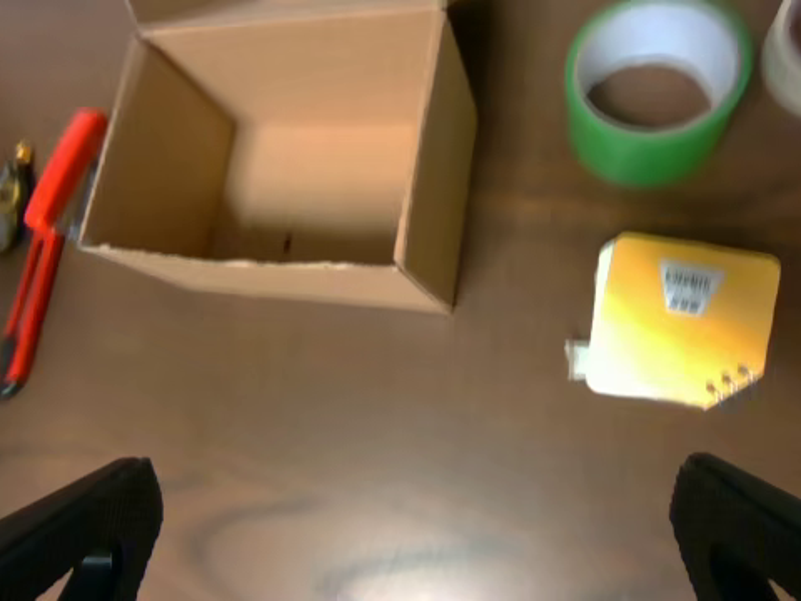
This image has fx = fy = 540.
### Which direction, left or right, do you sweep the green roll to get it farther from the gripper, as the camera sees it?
right

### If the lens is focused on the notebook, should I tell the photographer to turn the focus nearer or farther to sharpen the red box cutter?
farther

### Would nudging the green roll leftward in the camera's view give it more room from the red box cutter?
no

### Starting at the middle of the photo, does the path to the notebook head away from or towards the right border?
towards

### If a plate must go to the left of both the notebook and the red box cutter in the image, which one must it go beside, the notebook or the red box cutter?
the red box cutter

